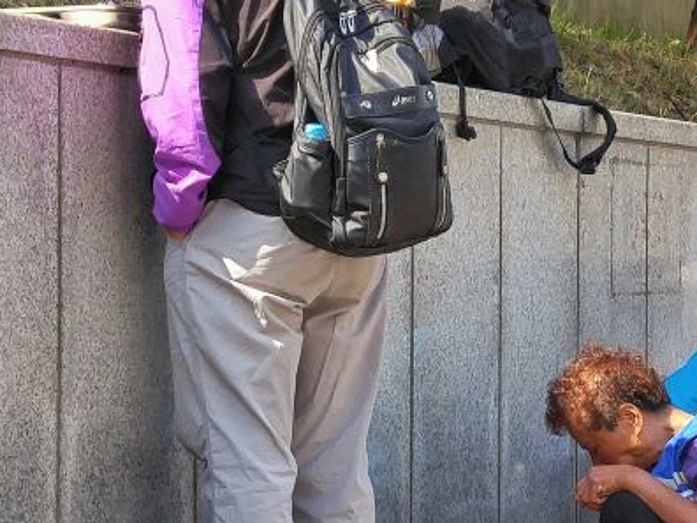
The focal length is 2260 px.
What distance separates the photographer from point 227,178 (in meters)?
5.41

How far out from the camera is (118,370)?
223 inches

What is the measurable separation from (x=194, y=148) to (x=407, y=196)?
519 mm

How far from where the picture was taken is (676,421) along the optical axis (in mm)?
6349

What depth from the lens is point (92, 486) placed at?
18.2ft

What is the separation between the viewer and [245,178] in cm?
538

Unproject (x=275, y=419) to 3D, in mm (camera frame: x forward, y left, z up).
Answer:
(5435, 175, -380)

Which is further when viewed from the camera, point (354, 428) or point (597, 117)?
point (597, 117)

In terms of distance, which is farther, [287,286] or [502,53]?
[502,53]

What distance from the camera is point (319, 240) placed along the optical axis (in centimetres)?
529

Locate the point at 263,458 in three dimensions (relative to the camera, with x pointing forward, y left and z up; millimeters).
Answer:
(5403, 203, -470)

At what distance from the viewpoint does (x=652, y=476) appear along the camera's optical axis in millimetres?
6217

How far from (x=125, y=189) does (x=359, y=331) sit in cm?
68

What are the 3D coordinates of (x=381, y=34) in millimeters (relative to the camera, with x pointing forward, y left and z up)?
(5258, -76, 525)

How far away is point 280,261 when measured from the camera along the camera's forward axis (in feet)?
17.6

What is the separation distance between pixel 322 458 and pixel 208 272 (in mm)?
612

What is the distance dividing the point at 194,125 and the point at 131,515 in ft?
3.39

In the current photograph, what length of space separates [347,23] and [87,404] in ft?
3.71

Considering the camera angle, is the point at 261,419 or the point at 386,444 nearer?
the point at 261,419

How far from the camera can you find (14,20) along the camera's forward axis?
17.5ft

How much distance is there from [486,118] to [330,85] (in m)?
1.98
